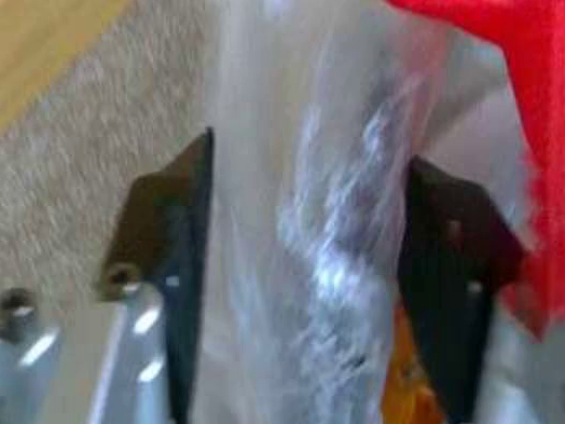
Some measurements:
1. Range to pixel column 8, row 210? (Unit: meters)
~0.339 meters
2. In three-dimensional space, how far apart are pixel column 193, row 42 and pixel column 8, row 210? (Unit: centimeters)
~15.7 centimeters
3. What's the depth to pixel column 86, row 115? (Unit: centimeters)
~36.1 centimeters
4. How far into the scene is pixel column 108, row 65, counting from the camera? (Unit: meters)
~0.371 meters
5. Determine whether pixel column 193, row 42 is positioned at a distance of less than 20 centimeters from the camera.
no
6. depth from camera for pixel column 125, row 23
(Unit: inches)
~14.9 inches
